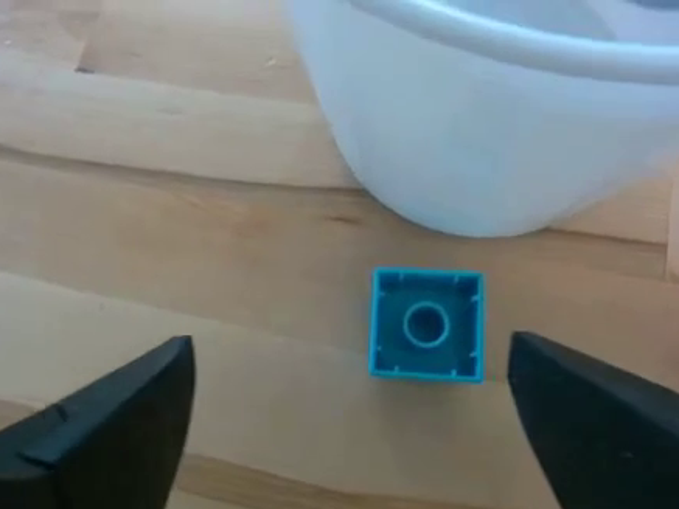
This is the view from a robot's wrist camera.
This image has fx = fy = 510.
The white cup @ (x=536, y=93) has a depth from the camera of 7.5 cm.
The small blue brick @ (x=426, y=325) has a width of 3.3 cm.
The straight-line distance between the small blue brick @ (x=426, y=325) and the white cup @ (x=536, y=93) is 8.6 cm.
